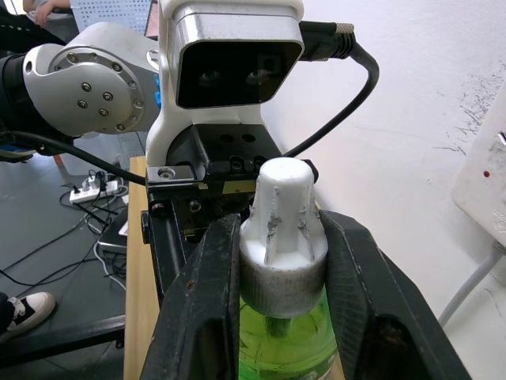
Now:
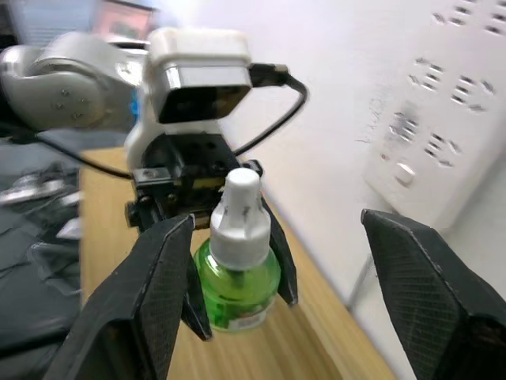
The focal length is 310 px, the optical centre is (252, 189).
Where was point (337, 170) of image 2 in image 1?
[412, 182]
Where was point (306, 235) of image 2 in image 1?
hidden
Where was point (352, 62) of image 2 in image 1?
[437, 47]
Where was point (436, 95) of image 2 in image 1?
out of view
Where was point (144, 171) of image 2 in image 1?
moved
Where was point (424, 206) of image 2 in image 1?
out of view
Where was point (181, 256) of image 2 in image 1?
on the gripper
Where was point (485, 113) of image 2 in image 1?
out of view
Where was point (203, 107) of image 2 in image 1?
moved
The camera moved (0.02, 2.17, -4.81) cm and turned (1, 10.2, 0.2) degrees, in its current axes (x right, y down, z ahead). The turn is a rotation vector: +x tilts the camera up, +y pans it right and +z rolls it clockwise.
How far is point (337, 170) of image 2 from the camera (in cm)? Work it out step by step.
In image 1: (412, 182)
Lens distortion: small
Corrected for the turn = (412, 182) rotated by (-1, -10.2, -0.2) degrees = (347, 187)
Parallax in y = 187 − 170 = 17 px
Pixels from centre = 187 − 189 = -2 px
Depth = (focal length × move down − pixels from centre × move ahead) ÷ parallax = (310 × 2.17 − (-2) × (-4.81)) ÷ 17 = (672.7 − 9.62) ÷ 17 = 663.08 ÷ 17 = 39.0 cm
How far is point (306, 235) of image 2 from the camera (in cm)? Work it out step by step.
In image 1: hidden, so can't triangulate
Depth ≈ 47.7 cm
